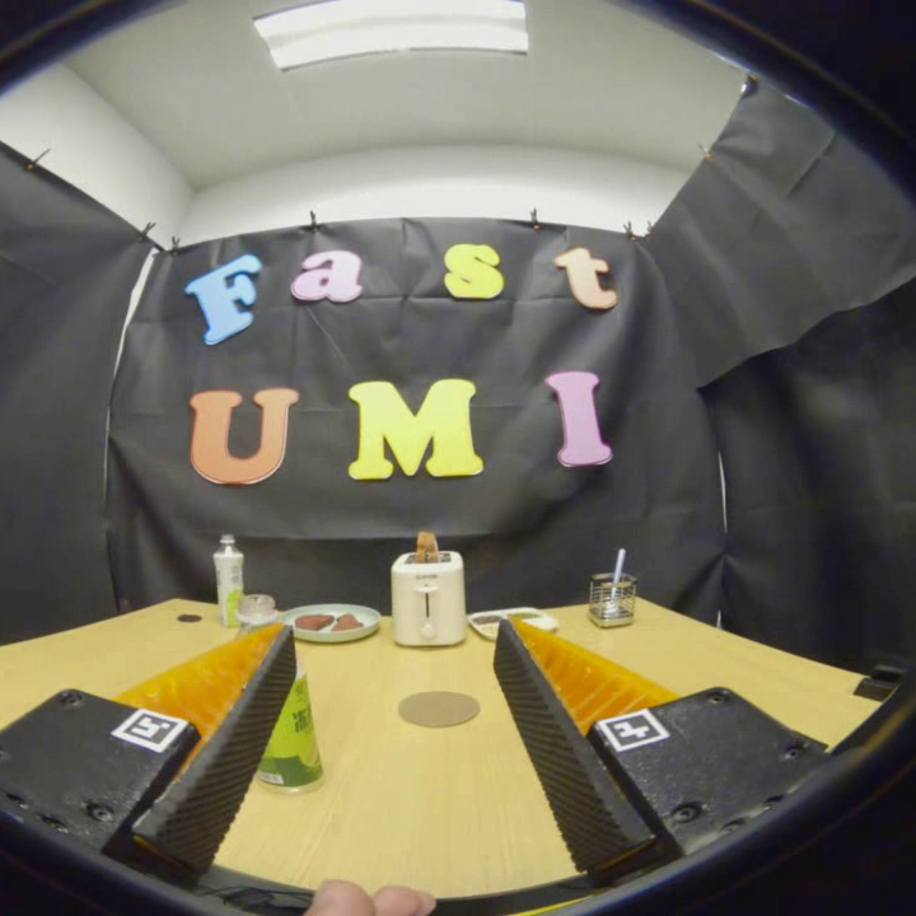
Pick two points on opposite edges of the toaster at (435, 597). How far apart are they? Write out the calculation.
Actual span ≈ 11.9 cm
Opposite edges: (392, 600), (465, 596)
Span in the image = √((465 - 392)² + (600 - 596)²) = 73 px
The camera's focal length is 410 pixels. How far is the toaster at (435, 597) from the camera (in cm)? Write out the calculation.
Depth = focal length × actual span / span in the image = 410 × 11.9 / 73 = 66.8 cm
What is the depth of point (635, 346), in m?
1.03
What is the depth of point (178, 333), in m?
1.07
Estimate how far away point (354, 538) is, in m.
0.98
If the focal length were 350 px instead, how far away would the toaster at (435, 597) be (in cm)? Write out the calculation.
Depth = focal length × actual span / span in the image = 350 × 11.9 / 73 = 57.1 cm
